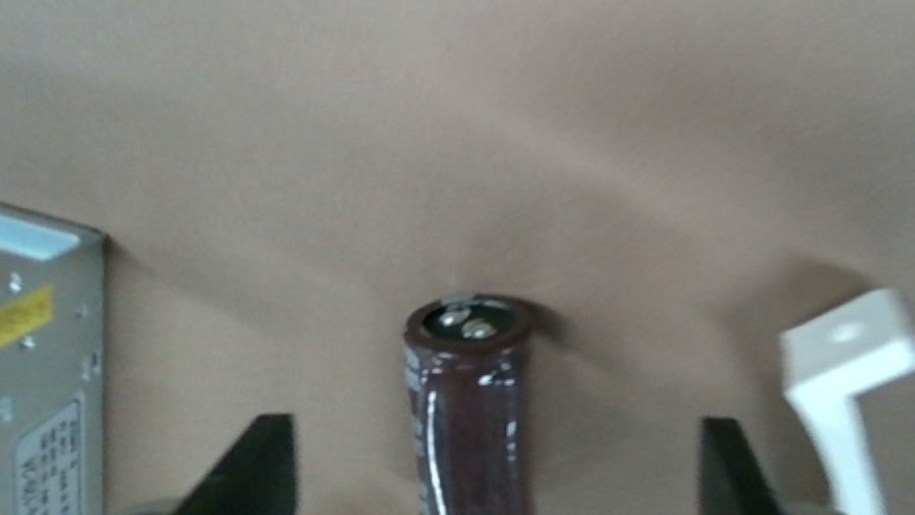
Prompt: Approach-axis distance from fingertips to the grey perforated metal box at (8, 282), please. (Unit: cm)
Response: 1.5 cm

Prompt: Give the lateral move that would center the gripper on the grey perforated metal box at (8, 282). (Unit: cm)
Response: Left: 11.5 cm

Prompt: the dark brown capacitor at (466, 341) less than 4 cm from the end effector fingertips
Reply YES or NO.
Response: YES

